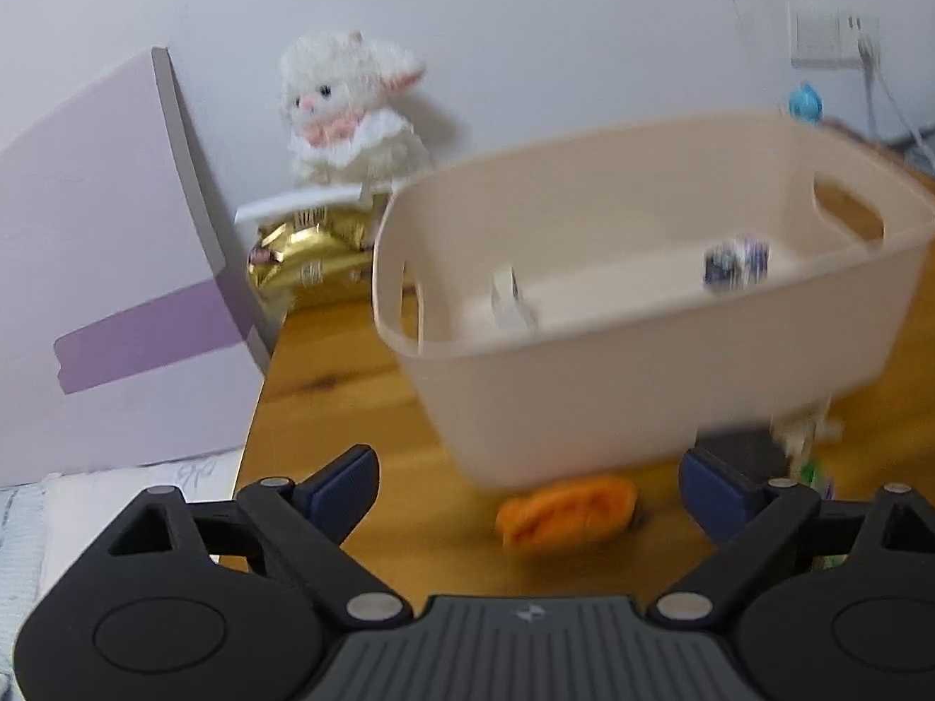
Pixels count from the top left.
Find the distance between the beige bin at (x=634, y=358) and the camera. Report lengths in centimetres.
20.4 centimetres.
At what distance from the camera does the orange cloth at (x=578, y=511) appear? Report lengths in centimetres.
23.4 centimetres.
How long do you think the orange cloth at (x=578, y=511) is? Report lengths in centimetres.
6.7 centimetres.
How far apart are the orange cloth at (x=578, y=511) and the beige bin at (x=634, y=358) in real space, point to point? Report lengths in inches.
3.2 inches.
